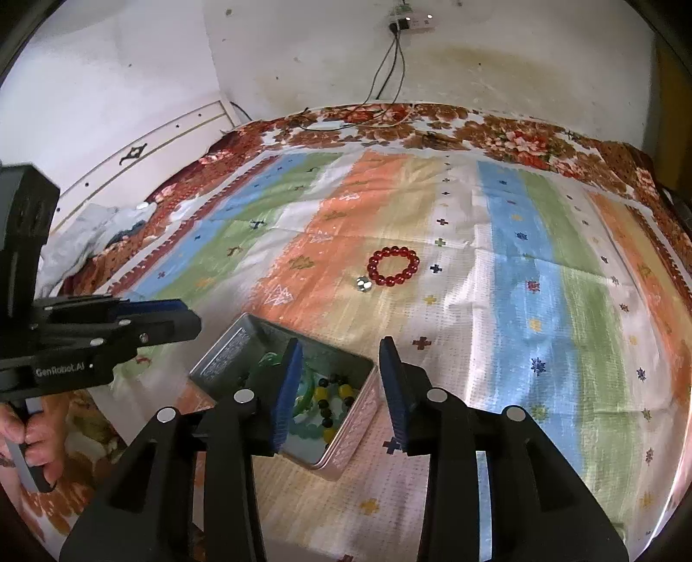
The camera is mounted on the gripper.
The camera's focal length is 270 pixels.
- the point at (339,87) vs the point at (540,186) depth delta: 17 inches.
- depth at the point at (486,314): 11 inches.
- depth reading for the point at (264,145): 35 inches.
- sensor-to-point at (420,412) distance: 3 inches.
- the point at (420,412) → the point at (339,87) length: 48 inches.
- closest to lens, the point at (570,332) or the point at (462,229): The point at (570,332).
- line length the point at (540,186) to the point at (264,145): 37 inches.
